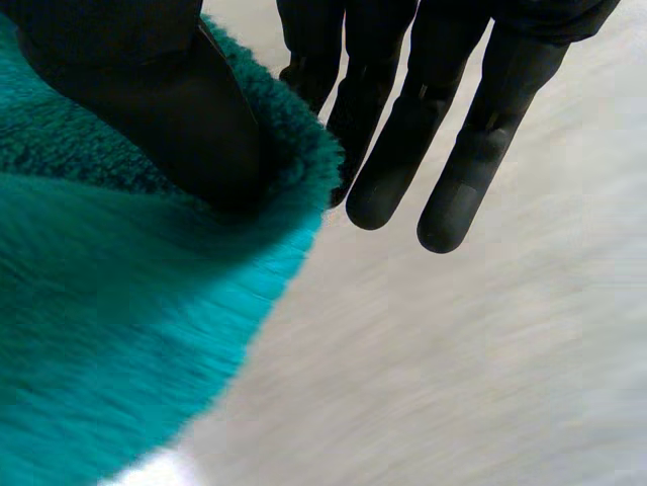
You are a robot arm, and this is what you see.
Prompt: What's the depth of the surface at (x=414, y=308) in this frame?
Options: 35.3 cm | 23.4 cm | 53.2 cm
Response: 35.3 cm

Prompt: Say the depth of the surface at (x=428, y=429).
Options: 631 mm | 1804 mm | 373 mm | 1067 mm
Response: 373 mm

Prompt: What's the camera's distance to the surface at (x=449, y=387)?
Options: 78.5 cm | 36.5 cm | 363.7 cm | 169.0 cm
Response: 36.5 cm

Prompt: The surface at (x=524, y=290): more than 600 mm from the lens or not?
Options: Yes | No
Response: No

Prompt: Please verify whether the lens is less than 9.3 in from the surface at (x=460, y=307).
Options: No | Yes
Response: No

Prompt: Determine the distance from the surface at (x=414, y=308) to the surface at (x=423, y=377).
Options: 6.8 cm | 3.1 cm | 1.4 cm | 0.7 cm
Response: 6.8 cm

